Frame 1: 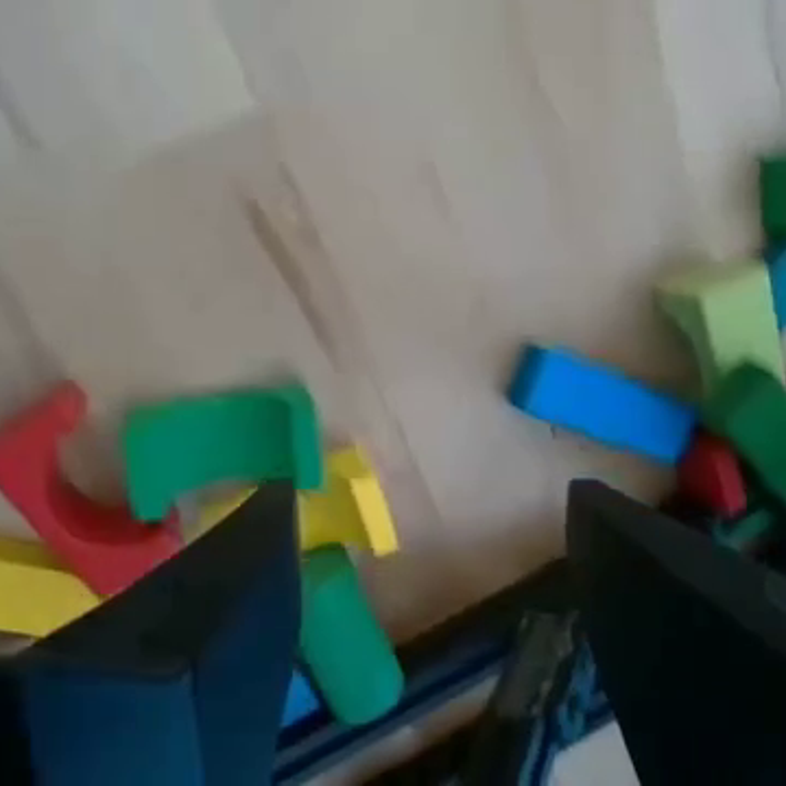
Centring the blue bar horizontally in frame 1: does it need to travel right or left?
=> left
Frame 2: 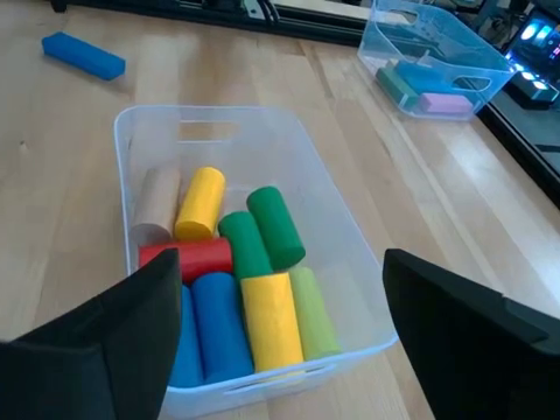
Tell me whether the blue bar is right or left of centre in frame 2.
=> left
